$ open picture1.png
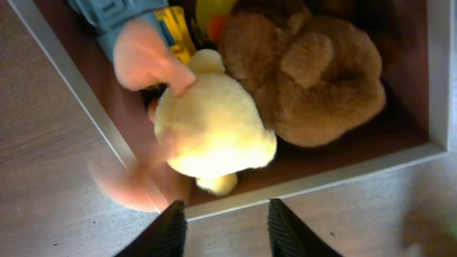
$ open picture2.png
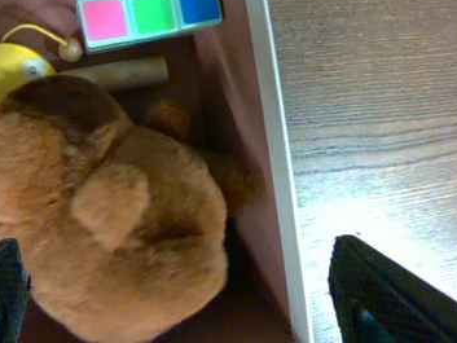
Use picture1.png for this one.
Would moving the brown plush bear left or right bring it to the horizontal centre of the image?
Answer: left
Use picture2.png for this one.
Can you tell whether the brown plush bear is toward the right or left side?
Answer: left
